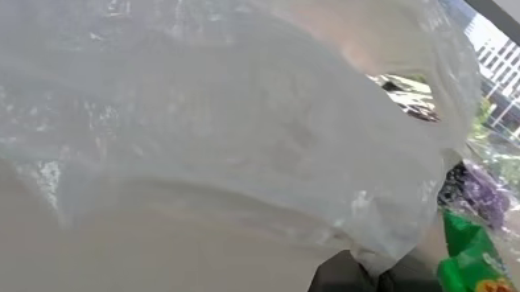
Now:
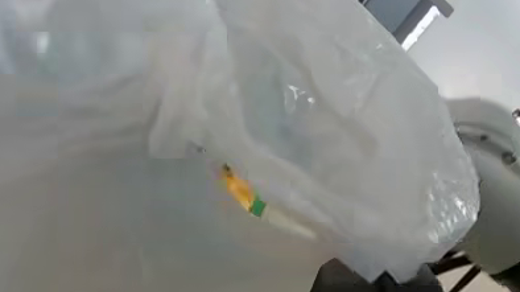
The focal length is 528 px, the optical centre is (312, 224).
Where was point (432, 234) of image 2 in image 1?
moved
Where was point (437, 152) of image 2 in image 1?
moved
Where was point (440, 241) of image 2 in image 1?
moved
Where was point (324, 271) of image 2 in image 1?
on the gripper
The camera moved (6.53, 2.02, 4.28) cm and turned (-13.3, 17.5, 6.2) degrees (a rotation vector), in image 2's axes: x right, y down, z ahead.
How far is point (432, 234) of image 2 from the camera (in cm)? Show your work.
In image 1: it moved, so can't triangulate
Estimated depth ~ 7.9 cm
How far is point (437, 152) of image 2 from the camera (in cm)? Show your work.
In image 1: it moved, so can't triangulate
Estimated depth ~ 9.0 cm
